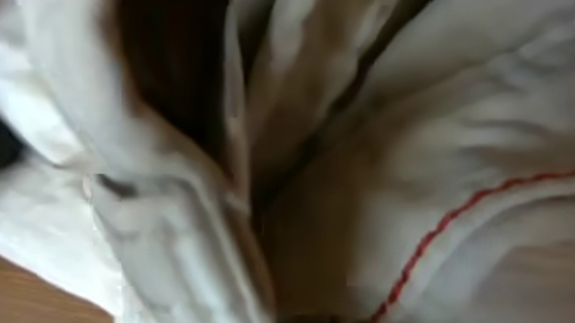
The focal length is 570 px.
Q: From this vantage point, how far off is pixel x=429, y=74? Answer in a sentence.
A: Pixel x=429, y=74 has a depth from the camera of 8.5 inches.
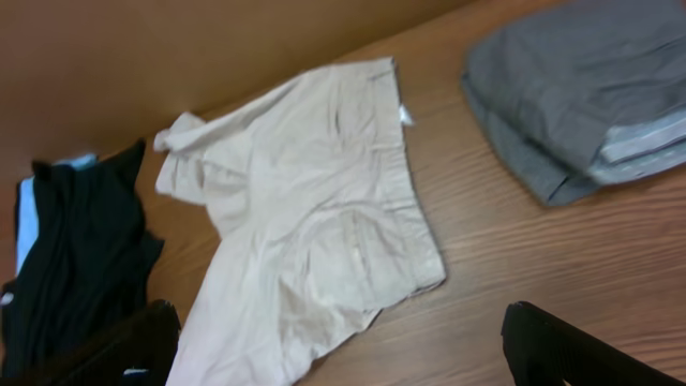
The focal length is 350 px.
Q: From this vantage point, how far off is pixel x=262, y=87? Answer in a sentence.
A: Pixel x=262, y=87 has a depth from the camera of 27.2 inches.
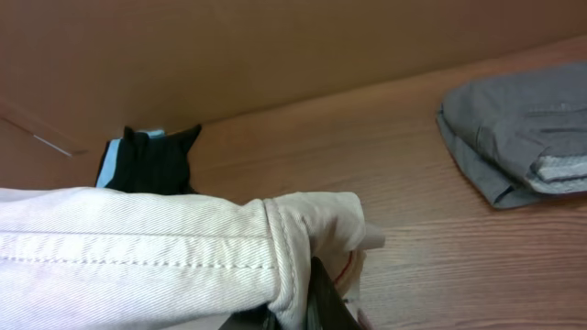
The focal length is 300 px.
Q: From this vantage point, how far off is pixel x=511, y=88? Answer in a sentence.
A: Pixel x=511, y=88 has a depth from the camera of 22.0 inches.
